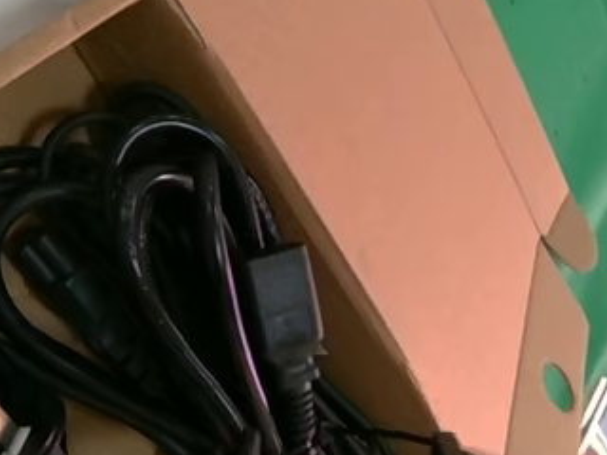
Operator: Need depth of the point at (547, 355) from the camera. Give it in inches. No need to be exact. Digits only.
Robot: 14
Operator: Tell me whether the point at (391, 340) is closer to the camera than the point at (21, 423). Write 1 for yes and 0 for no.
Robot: 0
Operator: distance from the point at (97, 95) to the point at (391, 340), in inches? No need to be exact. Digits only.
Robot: 5
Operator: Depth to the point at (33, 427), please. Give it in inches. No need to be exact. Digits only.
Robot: 7
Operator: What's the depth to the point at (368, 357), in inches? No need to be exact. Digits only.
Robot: 10
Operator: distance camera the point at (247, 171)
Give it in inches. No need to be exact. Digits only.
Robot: 9
